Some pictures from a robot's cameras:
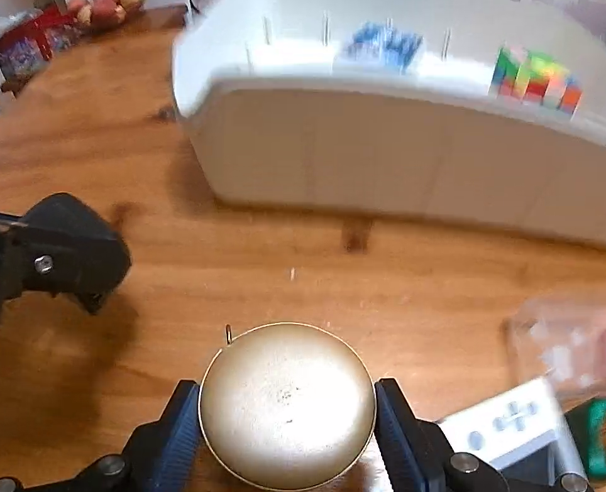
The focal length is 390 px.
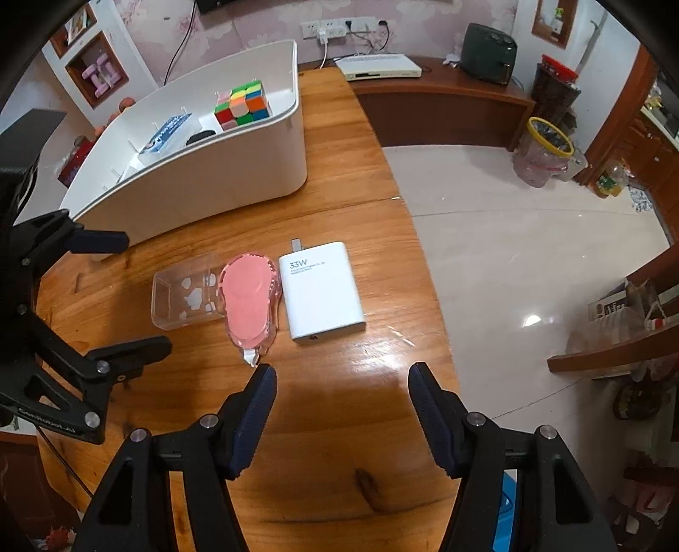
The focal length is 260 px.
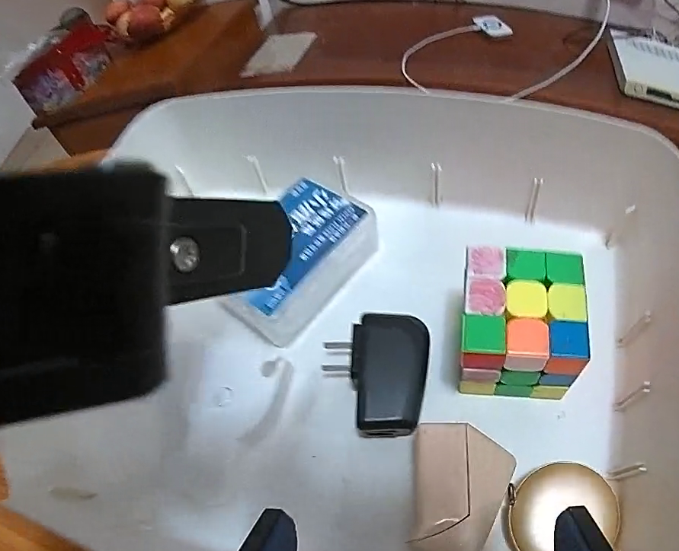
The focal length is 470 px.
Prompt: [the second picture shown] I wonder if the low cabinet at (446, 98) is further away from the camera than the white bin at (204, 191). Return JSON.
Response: {"estimate": true}

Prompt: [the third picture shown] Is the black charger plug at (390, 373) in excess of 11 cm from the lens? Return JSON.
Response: {"estimate": true}

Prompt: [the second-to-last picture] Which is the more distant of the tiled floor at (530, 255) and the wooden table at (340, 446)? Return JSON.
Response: {"estimate": "tiled floor"}

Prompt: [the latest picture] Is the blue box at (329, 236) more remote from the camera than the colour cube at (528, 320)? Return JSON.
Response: {"estimate": true}

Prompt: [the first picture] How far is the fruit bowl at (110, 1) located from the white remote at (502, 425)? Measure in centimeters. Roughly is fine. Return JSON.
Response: {"estimate_cm": 120}

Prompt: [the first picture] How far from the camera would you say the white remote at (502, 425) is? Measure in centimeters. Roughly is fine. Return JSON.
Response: {"estimate_cm": 11}

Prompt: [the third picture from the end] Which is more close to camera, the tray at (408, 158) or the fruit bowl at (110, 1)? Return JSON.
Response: {"estimate": "tray"}

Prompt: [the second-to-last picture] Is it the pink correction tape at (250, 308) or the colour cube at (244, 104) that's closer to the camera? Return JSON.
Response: {"estimate": "pink correction tape"}

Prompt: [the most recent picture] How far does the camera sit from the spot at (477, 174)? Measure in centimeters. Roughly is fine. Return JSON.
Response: {"estimate_cm": 25}

